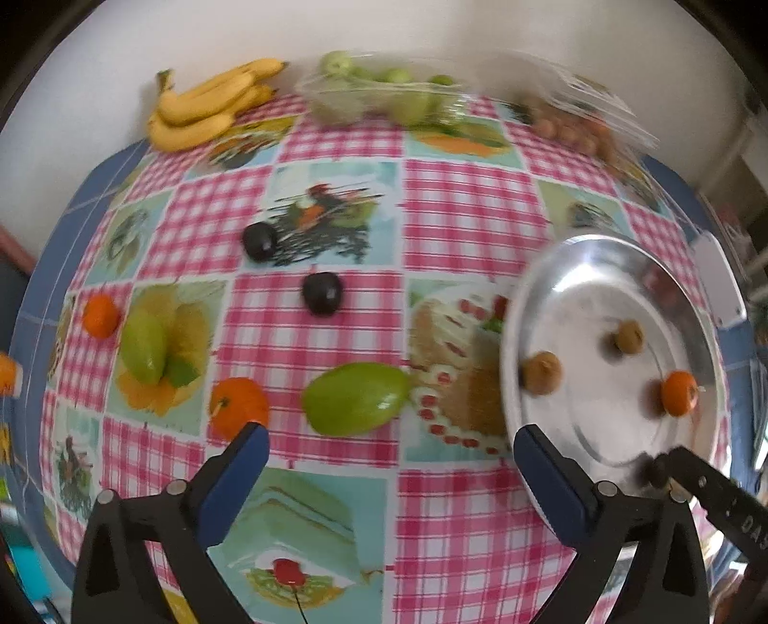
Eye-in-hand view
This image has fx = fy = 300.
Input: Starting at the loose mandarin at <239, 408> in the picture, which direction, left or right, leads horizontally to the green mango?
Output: right
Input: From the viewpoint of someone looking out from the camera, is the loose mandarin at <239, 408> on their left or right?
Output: left
